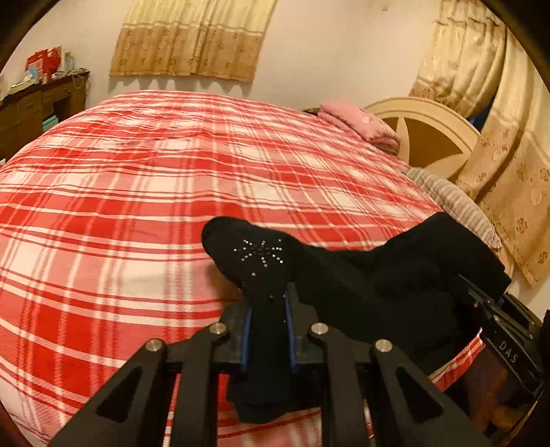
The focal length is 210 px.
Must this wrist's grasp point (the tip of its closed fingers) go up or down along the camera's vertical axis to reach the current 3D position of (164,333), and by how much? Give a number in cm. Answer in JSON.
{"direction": "down", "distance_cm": 4.7}

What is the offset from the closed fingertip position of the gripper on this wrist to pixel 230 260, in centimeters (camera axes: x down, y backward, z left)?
(-1.8, -0.3, 2.4)

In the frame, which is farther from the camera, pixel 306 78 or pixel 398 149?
pixel 306 78

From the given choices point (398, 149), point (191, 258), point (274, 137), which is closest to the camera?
point (191, 258)

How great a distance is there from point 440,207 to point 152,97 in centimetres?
144.1

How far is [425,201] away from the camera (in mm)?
677

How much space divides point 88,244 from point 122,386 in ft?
0.65

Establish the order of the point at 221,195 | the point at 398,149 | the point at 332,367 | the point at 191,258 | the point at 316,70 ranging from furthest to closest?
the point at 316,70 → the point at 398,149 → the point at 221,195 → the point at 191,258 → the point at 332,367

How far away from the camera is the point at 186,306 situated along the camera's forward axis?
167mm

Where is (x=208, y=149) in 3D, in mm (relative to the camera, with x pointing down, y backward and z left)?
(-176, -398, 122)

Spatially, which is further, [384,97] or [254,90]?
[254,90]

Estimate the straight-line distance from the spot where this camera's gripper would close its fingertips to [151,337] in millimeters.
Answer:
108

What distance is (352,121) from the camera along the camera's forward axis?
1.18 metres

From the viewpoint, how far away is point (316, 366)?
63mm

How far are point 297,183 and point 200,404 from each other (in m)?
0.39

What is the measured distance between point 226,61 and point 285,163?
1.93 meters

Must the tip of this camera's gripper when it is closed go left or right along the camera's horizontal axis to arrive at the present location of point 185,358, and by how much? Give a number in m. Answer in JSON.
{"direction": "left", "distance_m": 0.028}

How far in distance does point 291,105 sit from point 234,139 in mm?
1988

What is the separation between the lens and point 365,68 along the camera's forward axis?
4.771 feet

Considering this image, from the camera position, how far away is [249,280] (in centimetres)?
11.8

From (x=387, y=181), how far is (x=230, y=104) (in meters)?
0.80

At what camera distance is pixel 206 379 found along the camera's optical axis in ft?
0.17

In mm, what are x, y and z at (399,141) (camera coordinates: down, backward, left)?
(-683, -1213, -959)

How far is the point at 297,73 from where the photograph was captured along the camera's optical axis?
1767mm

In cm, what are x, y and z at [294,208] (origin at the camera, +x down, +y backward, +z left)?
(-4.1, -32.3, -4.1)

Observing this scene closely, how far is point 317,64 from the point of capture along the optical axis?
1699mm

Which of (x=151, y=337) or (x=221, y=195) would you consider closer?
(x=151, y=337)
